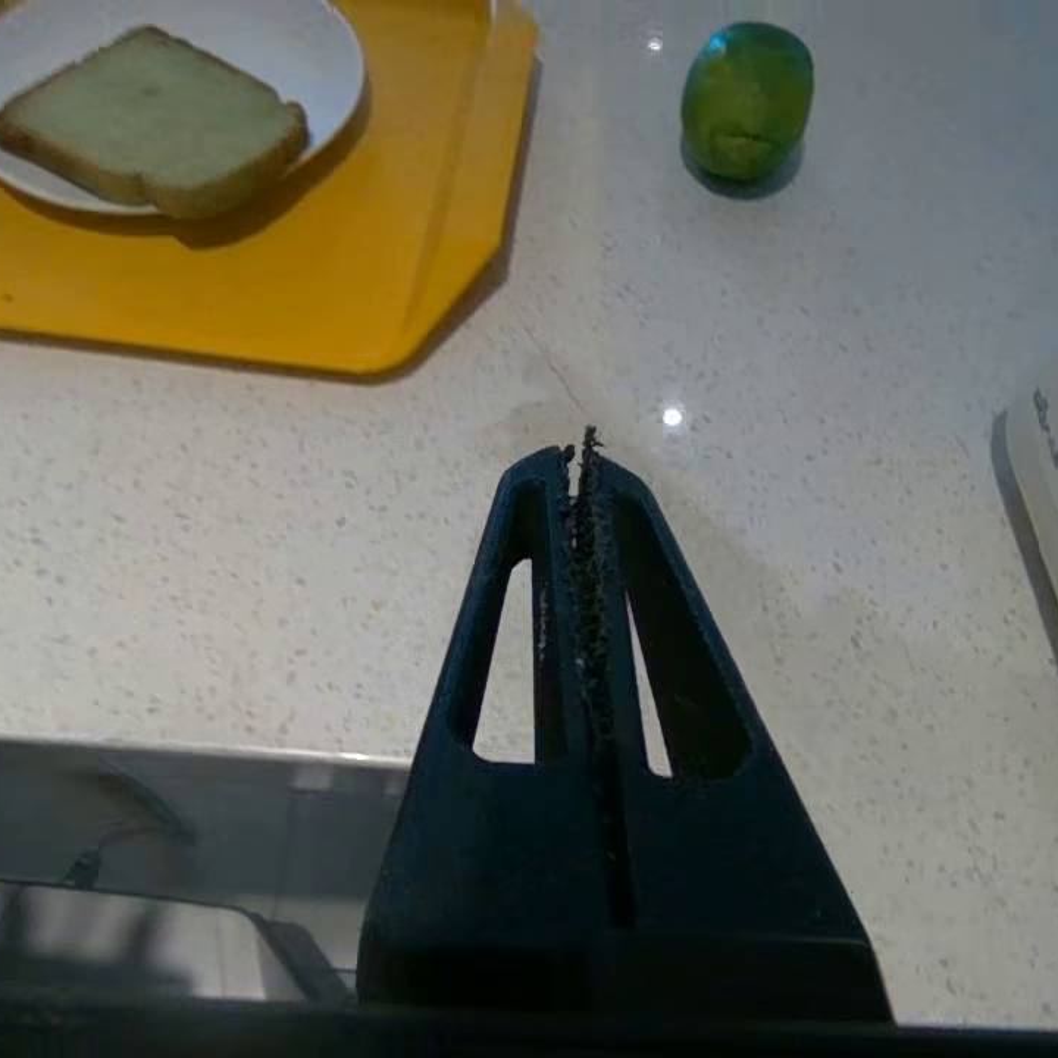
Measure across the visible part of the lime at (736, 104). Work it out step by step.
Actual size ≈ 6.1 cm
Endpoints: (682, 93), (808, 119)
Size in pixels = sqrt((808 - 682)^2 + (119 - 93)^2) = 129 px
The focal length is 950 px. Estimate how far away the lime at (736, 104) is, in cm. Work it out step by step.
Depth = focal length * actual size / size in pixels = 950 * 6.1 / 129 = 44.9 cm
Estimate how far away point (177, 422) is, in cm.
39.6
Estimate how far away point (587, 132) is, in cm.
49.2
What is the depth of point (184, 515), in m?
0.37
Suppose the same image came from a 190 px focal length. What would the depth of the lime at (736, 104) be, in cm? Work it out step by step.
Depth = focal length * actual size / size in pixels = 190 * 6.1 / 129 = 9.0 cm
